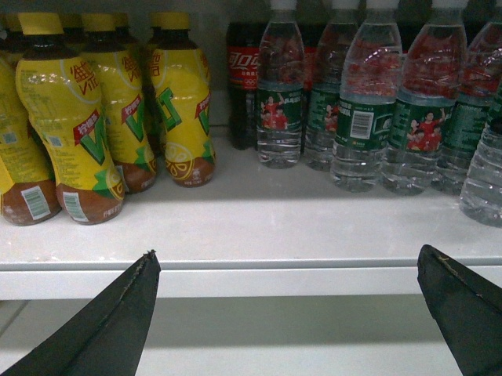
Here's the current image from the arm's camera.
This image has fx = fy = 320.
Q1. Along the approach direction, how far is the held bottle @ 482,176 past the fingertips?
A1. About 0.219 m along the axis.

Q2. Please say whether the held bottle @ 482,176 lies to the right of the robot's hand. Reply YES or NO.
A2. YES

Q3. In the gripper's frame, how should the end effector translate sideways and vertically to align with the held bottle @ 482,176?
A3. Go 0.231 m right and 0.080 m down.

